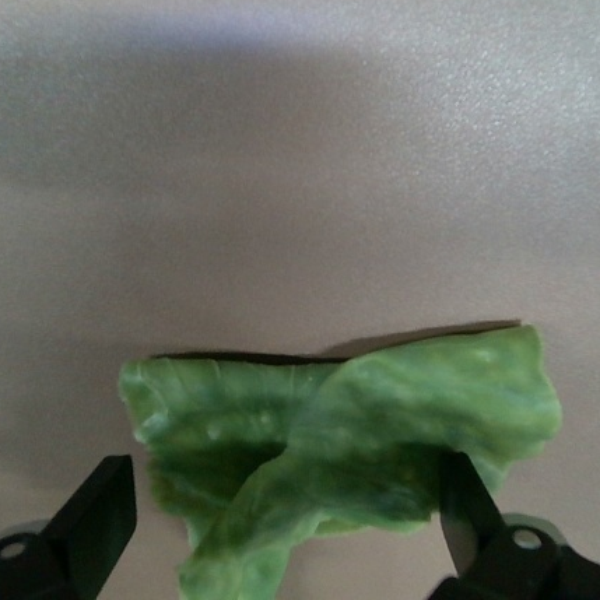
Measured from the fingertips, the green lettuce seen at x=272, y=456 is 18 millimeters away.
